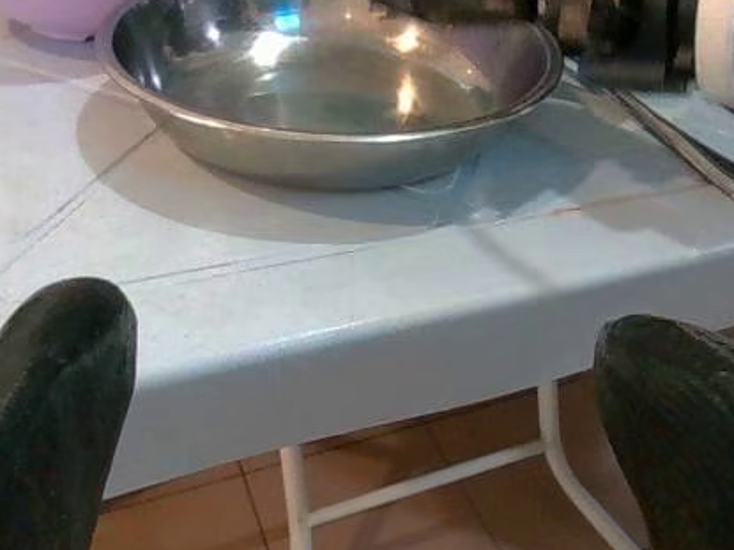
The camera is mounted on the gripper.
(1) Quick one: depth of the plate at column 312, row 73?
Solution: about 29.2 centimetres
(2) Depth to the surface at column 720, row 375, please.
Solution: about 7.9 centimetres
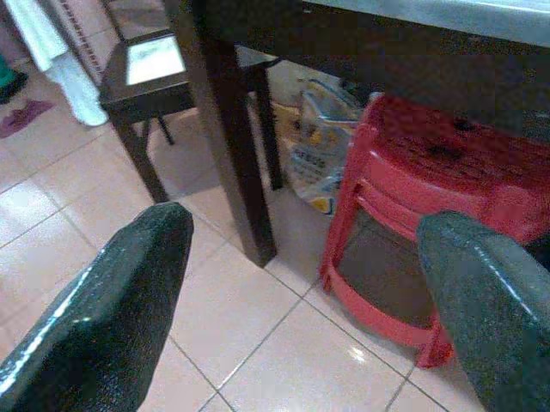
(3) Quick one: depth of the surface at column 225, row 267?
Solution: about 94.3 centimetres
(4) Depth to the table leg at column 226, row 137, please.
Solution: about 59.0 centimetres
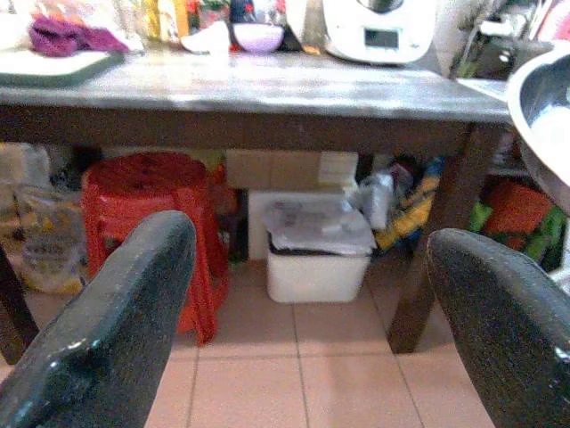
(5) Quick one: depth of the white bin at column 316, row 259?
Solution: about 103.9 centimetres
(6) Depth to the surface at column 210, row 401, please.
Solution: about 89.5 centimetres
